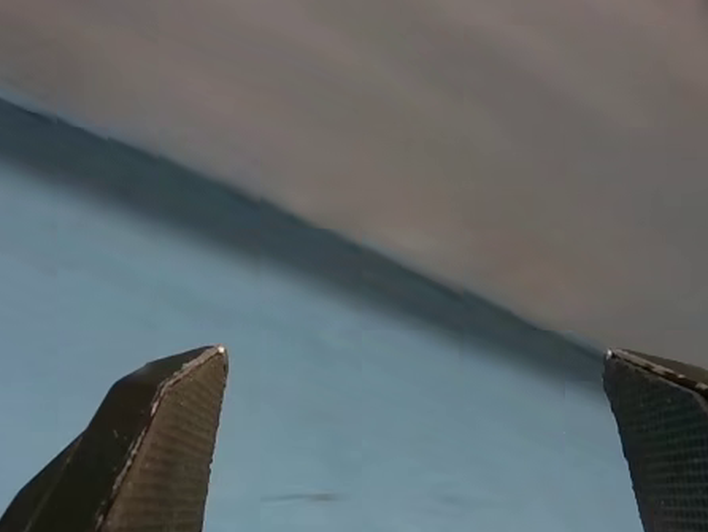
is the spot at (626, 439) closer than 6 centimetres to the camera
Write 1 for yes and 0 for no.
0
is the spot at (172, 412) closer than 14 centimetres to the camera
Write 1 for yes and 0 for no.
1
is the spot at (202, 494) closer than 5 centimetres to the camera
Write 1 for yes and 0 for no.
0
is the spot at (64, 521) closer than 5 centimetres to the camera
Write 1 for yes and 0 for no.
0
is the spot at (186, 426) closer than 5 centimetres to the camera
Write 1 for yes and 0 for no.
0
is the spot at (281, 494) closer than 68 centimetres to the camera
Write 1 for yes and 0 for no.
1
